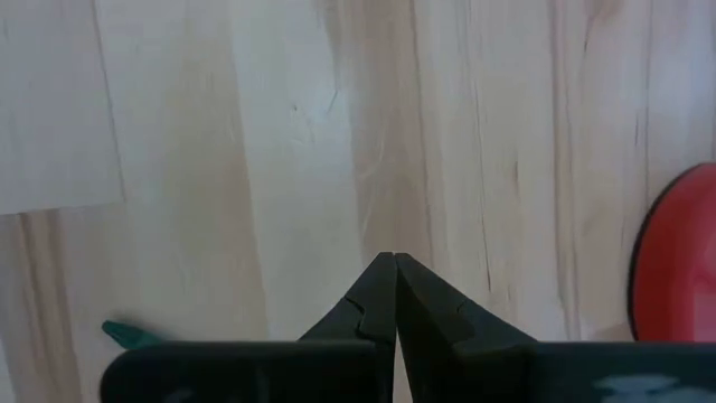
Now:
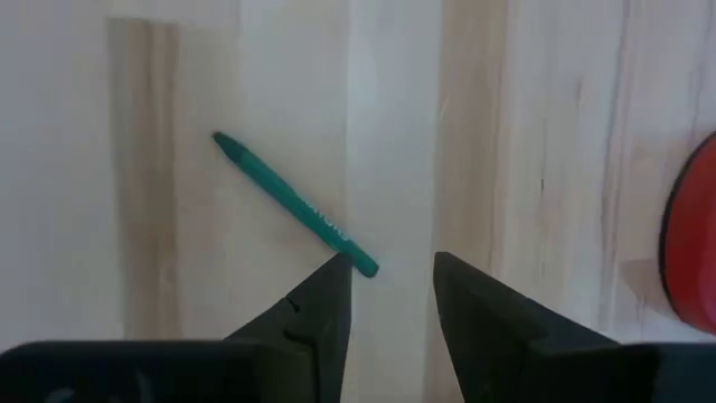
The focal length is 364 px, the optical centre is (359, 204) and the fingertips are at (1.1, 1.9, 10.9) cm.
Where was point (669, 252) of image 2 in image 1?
[638, 302]
